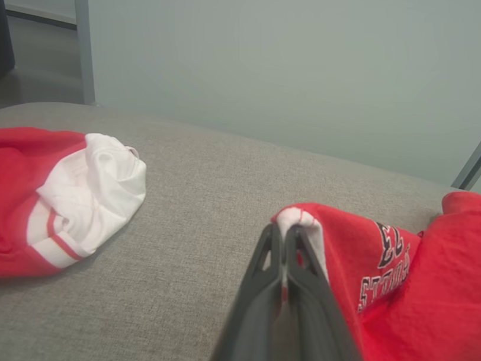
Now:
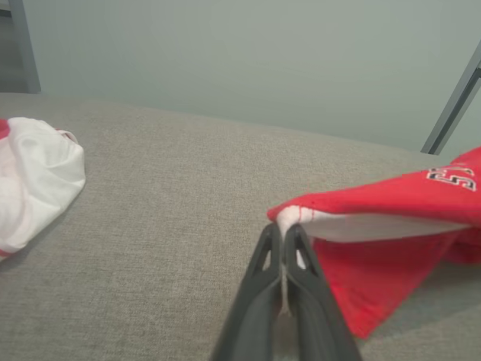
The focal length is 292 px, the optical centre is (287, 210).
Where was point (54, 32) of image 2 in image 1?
[114, 50]
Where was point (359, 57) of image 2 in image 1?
[396, 89]
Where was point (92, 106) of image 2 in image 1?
[148, 123]
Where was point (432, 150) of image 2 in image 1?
[463, 185]
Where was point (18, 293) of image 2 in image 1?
[86, 295]
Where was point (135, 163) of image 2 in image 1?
[188, 180]
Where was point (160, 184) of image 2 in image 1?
[211, 203]
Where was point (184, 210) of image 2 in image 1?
[232, 229]
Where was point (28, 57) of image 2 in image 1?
[88, 71]
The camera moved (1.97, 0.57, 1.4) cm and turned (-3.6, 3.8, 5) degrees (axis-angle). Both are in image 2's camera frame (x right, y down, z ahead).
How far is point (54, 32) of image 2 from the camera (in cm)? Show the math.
Match in image 1: (114, 50)
Lens distortion: too large to triangulate
Depth by eye ≈ 55.7 cm
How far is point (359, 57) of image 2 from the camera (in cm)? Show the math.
Match in image 1: (396, 89)
Lens distortion: small
With the camera's turn undone = (396, 89) rotated by (3.6, -3.8, -5) degrees = (366, 61)
Disparity in x = 366 − 359 = 7 px, too small to triangulate
Depth by eye ≈ 65.4 cm
